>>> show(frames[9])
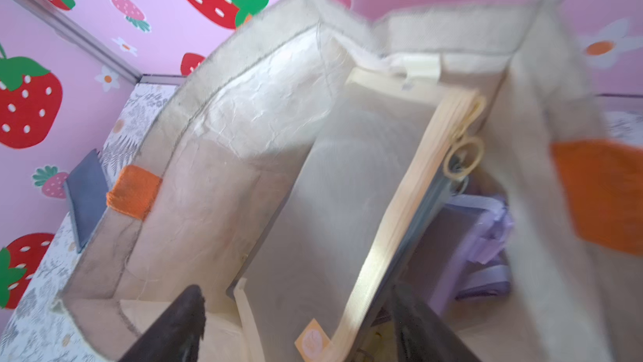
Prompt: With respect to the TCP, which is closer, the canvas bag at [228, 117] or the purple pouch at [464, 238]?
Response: the purple pouch

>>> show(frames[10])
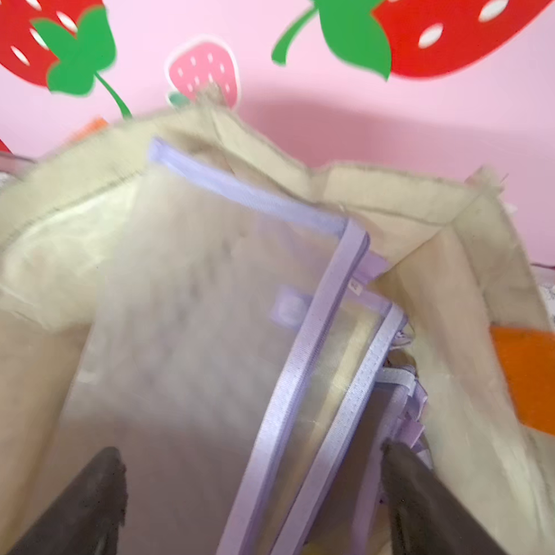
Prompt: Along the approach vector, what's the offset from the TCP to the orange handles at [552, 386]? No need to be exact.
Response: approximately 45 mm

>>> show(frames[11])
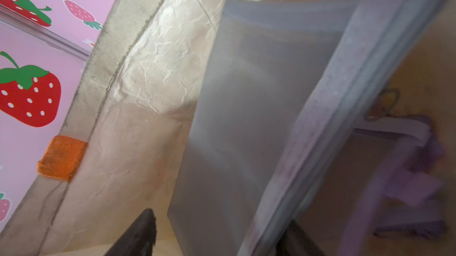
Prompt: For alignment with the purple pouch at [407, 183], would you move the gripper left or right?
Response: right

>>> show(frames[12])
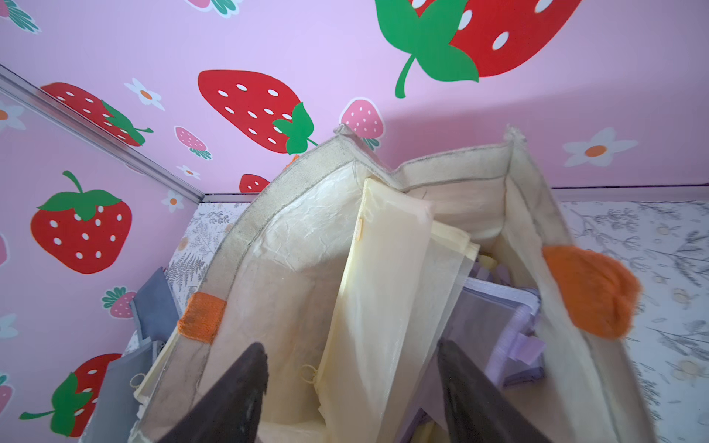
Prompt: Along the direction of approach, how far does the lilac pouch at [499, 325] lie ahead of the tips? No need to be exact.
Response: approximately 88 mm

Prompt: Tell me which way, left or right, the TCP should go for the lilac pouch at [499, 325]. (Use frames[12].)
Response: right

